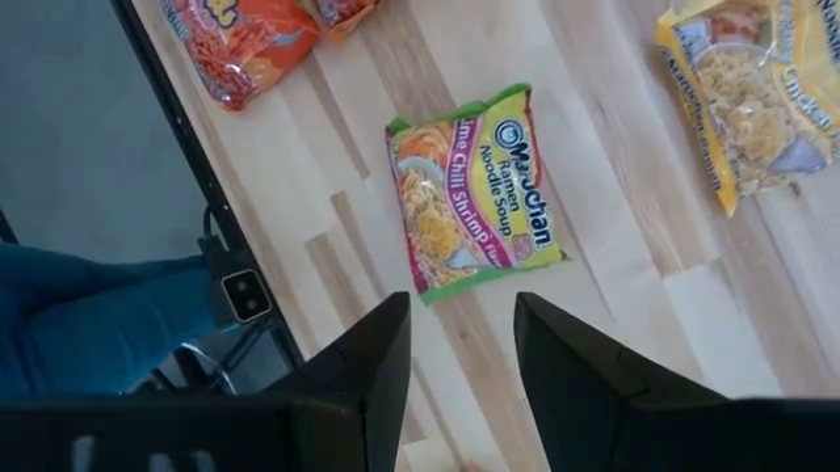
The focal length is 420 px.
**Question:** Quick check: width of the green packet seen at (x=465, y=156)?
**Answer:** 10.4cm

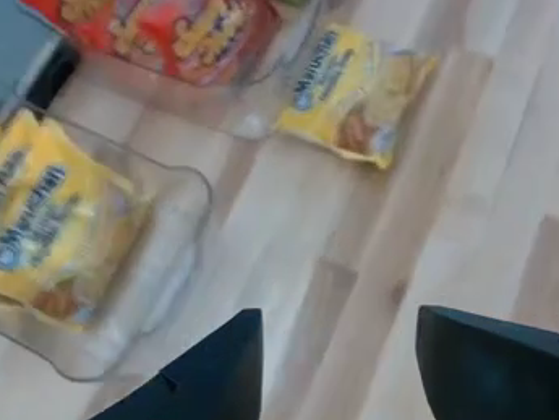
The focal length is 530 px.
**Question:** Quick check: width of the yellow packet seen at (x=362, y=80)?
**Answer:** 9.9cm

